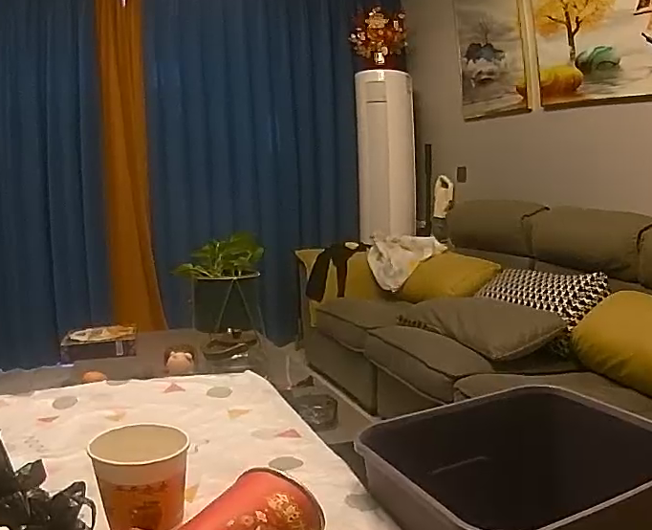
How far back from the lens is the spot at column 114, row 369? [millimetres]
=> approximately 1603 millimetres
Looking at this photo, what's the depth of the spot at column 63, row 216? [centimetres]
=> approximately 318.7 centimetres
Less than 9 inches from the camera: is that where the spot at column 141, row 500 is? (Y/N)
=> N
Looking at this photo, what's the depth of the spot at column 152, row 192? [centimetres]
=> approximately 337.2 centimetres
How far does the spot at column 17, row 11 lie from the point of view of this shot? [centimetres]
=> approximately 302.0 centimetres
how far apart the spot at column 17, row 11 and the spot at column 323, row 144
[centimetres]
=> approximately 207.8 centimetres
